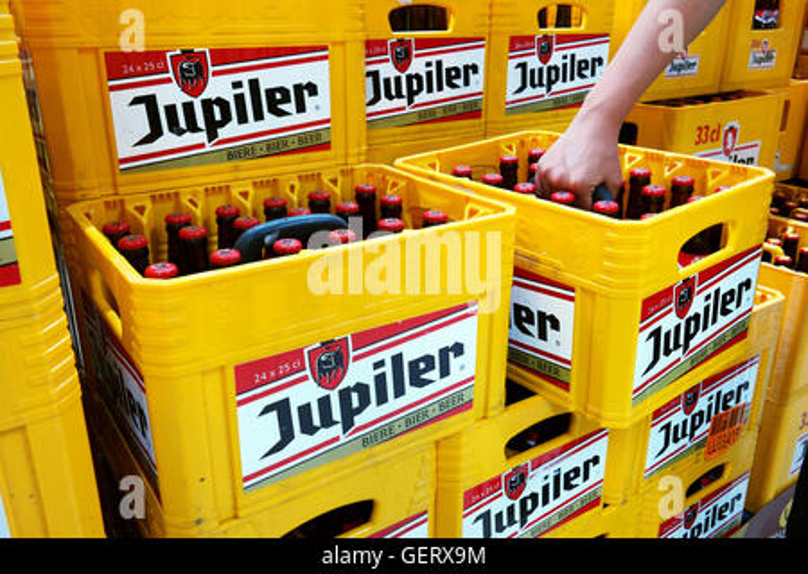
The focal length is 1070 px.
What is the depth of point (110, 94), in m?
1.12
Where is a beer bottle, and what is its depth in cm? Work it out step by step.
Position in the image: (175, 234)
Endpoints: (173, 262), (176, 212)
Size in the image = sqrt((176 - 173)^2 + (262 - 212)^2) = 50 px
True size: about 5.4 cm
Depth = focal length * true size / size in the image = 1070 * 5.4 / 50 = 115.6 cm
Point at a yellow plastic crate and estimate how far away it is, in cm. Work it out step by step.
Position in the image: (277, 338)
Endpoints: (90, 381), (507, 295)
Size in the image = sqrt((507 - 90)^2 + (381 - 295)^2) = 426 px
True size: about 39.9 cm
Depth = focal length * true size / size in the image = 1070 * 39.9 / 426 = 100.2 cm
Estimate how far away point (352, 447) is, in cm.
106.0
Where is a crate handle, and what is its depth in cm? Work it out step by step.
Position in the image: (284, 230)
Endpoints: (234, 248), (340, 217)
Size in the image = sqrt((340 - 234)^2 + (248 - 217)^2) = 110 px
True size: about 11.2 cm
Depth = focal length * true size / size in the image = 1070 * 11.2 / 110 = 108.9 cm
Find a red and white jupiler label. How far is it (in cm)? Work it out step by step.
Position in the image: (352, 391)
Endpoints: (239, 438), (476, 343)
Size in the image = sqrt((476 - 239)^2 + (438 - 343)^2) = 255 px
True size: about 24.6 cm
Depth = focal length * true size / size in the image = 1070 * 24.6 / 255 = 103.2 cm
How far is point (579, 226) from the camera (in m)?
1.13
